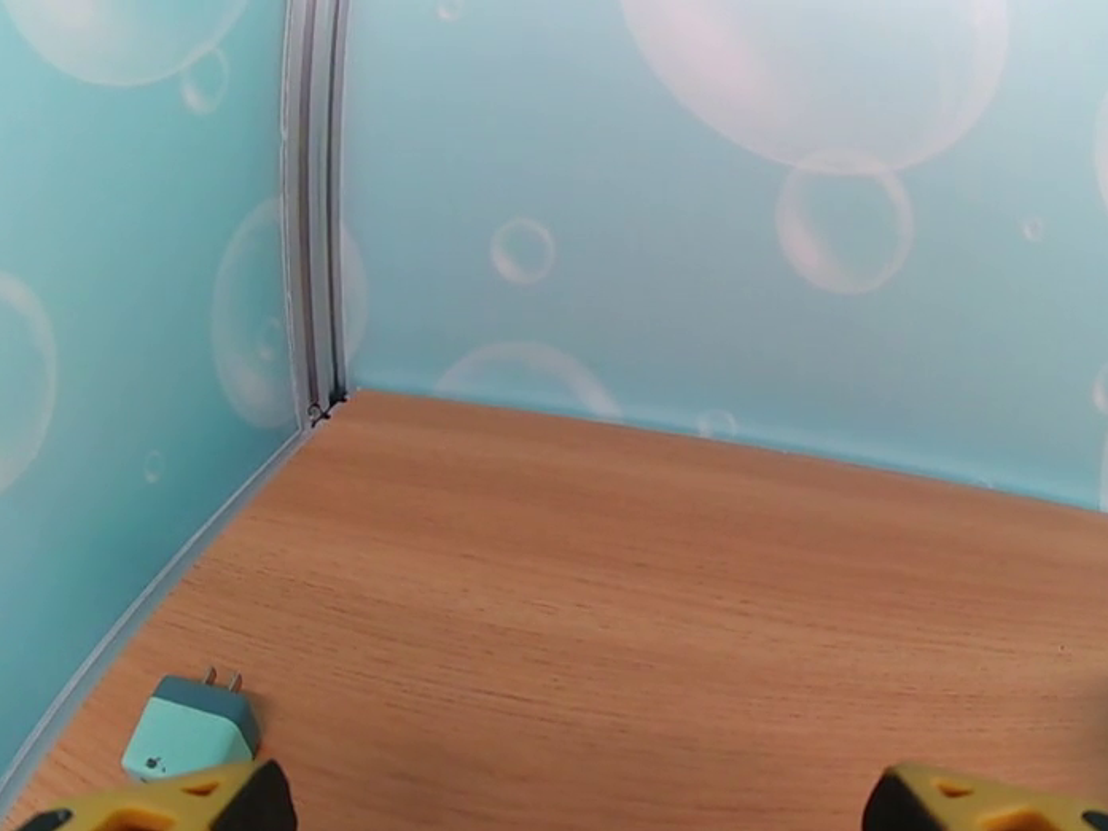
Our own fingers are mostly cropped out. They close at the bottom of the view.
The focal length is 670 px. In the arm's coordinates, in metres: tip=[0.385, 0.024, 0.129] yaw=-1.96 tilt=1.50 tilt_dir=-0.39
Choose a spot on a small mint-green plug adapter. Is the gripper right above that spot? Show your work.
Small mint-green plug adapter: at (191, 729)
Going straight down, the gripper lands: below the image
Error right in the image ~ -0.142 m
Error up in the image ~ 0.072 m
Image right, in the arm's axes = (cos(yaw), sin(yaw)) = (cos(-1.96), sin(-1.96)) = (-0.379, -0.925)
Image up, in the arm's axes = (-sin(yaw), cos(yaw)) = (0.925, -0.379)
Move = error right * image right + error up * image up = -0.142 * (-0.379, -0.925) + 0.072 * (0.925, -0.379) = (0.120, 0.104) m
New position = tip + move = (0.385, 0.024) + (0.120, 0.104) = (0.505, 0.128) m
Distance to move = sqrt(0.120**2 + 0.104**2) = 0.159 m
Lined up (within 0.02 m)? 0.159 >= 0.02, so no
